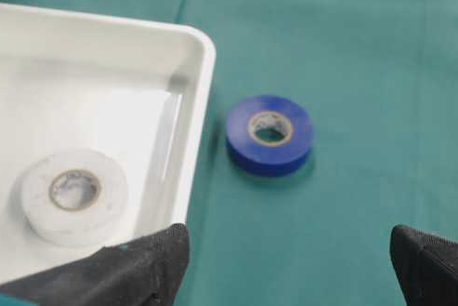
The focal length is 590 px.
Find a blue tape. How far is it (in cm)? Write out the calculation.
Location: (267, 158)
Endpoints: (227, 135), (312, 135)
Apparent span = 312 - 227 = 85 px
Real span: about 7.2 cm
Distance from the camera = focal length * real span / apparent span = 590 * 7.2 / 85 = 50.0 cm
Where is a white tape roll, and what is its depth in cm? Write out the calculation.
Location: (74, 192)
Endpoints: (21, 198), (126, 198)
Apparent span = 126 - 21 = 105 px
Real span: about 7.5 cm
Distance from the camera = focal length * real span / apparent span = 590 * 7.5 / 105 = 42.1 cm
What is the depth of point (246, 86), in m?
0.542
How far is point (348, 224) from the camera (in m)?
0.478
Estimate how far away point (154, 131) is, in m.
0.504
